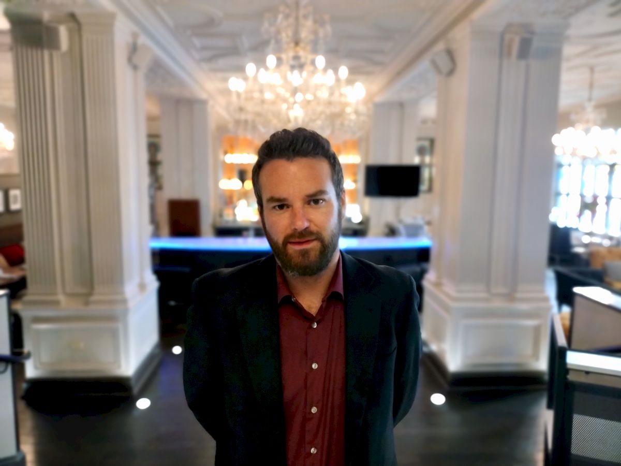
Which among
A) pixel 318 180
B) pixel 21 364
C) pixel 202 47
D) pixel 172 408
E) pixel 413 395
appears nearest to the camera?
pixel 318 180

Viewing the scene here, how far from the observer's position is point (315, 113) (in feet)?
17.9

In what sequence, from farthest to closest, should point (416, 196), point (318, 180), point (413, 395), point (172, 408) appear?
point (416, 196) → point (172, 408) → point (413, 395) → point (318, 180)

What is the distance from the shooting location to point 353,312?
1321 millimetres

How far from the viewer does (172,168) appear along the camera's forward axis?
9.31m

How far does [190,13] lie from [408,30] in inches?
97.9

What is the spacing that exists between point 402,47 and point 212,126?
5.46 metres

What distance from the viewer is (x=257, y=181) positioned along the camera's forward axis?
131 cm

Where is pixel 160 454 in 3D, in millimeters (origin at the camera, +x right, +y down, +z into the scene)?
(-1094, 1610, 3326)

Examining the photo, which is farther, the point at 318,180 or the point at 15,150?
the point at 15,150

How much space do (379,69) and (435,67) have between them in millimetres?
3108

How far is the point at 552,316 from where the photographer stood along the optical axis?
3266 millimetres

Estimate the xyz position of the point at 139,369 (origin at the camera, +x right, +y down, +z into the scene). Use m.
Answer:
(-1.66, 1.33, 4.45)

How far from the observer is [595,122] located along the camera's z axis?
8672 millimetres

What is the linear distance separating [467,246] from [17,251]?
25.8 feet

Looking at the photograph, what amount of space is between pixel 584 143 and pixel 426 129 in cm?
625

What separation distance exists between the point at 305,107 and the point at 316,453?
14.7 ft

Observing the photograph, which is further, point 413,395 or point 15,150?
point 15,150

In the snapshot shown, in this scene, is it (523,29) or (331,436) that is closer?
(331,436)

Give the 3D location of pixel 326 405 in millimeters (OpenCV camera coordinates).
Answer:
(46, 490, 1297)

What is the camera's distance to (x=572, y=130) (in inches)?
368

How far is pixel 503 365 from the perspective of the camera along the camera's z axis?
14.6 feet

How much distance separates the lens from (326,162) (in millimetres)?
1274
